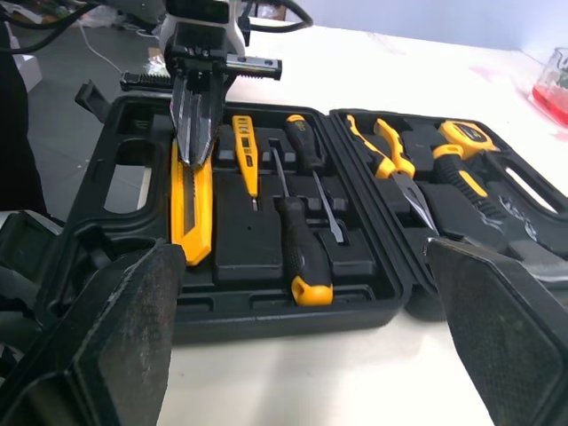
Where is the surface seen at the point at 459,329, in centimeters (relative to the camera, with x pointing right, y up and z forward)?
(4.2, -2.7, 8.2)

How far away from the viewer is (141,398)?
0.216 feet

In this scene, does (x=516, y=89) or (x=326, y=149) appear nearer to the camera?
(x=326, y=149)

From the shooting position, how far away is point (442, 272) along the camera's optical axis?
9.0 centimetres

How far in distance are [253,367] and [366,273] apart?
3.55 inches

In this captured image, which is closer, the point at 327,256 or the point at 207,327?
the point at 207,327

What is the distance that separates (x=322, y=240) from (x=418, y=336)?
8.4 centimetres

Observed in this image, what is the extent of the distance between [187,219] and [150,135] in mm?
100

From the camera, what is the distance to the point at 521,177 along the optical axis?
33.5 cm

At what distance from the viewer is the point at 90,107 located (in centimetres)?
27.1

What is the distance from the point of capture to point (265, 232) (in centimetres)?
23.1

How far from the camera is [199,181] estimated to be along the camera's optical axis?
0.794 ft

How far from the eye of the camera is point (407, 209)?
273 millimetres

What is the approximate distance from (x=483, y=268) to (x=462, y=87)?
24.60 inches

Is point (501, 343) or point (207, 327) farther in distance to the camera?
point (207, 327)

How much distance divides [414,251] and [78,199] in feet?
0.70

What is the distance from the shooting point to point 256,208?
0.833ft

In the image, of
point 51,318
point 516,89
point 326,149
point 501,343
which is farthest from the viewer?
point 516,89

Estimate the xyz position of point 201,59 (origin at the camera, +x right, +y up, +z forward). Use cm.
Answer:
(-5.7, 10.9, 24.5)

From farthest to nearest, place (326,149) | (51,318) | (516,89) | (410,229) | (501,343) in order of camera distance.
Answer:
1. (516,89)
2. (326,149)
3. (410,229)
4. (51,318)
5. (501,343)

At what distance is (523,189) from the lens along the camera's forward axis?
1.011 ft

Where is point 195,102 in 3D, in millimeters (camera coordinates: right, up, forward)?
(-62, 79, 247)

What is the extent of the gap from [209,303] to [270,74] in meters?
0.18
